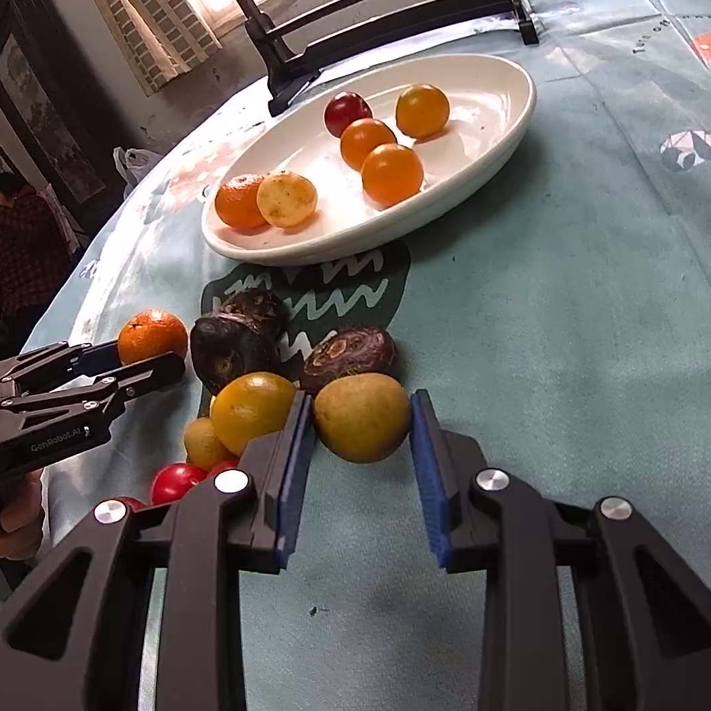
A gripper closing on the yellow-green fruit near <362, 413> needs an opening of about 2.7 centimetres.
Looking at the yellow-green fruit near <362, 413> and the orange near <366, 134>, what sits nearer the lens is the yellow-green fruit.
